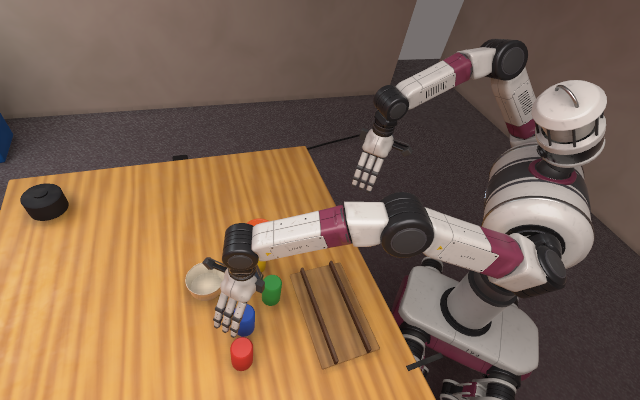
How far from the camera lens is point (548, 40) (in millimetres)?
2818

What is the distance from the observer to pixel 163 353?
901 millimetres

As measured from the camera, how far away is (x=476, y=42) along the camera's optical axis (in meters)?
3.473

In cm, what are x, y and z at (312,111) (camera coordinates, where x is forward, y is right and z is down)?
(311.7, -6.7, -79.5)

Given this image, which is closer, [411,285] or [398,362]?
[398,362]

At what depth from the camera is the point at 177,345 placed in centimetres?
92.0

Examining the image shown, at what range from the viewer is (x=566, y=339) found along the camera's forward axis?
1.934 m

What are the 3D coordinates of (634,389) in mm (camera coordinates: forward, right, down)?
(1795, 1628, 981)

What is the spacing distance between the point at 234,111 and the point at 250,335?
2.336 m

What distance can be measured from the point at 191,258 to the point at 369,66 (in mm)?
2706

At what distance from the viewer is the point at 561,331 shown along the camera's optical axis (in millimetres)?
1964

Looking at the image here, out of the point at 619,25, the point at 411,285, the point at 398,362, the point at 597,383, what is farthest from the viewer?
the point at 619,25

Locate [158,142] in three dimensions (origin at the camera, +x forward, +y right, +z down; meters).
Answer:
(2.539, -1.182, -0.421)

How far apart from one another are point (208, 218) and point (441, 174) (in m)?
2.086

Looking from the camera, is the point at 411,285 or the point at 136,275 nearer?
the point at 136,275

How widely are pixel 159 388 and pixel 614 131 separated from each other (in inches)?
123.89

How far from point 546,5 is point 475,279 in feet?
9.103

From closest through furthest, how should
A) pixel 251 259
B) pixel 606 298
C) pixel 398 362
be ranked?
pixel 251 259, pixel 398 362, pixel 606 298

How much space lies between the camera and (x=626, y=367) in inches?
73.72

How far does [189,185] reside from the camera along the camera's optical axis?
1.310 meters

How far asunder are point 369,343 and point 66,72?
8.802 feet

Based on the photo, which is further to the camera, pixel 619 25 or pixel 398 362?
pixel 619 25

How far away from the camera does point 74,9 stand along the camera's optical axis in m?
2.157
